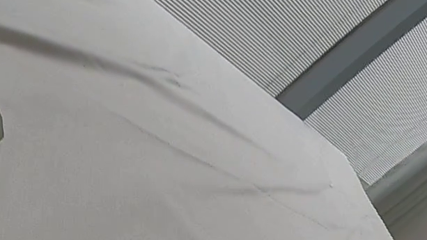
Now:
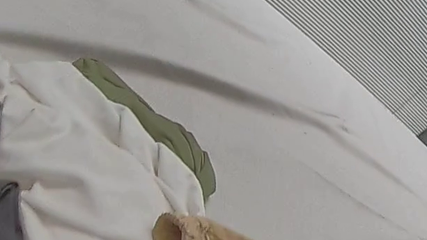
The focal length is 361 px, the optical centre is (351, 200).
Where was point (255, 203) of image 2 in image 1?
[51, 149]
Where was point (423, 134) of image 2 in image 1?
[284, 90]
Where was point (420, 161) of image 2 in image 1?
[267, 113]
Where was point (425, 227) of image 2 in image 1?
[267, 176]
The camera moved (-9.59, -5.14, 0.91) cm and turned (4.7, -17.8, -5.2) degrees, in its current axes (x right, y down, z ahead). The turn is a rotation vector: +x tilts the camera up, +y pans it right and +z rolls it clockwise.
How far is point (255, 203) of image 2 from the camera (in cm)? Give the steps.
Same point in image 1: (51, 149)
Lens distortion: too large to triangulate
Depth by eye ≈ 38.4 cm
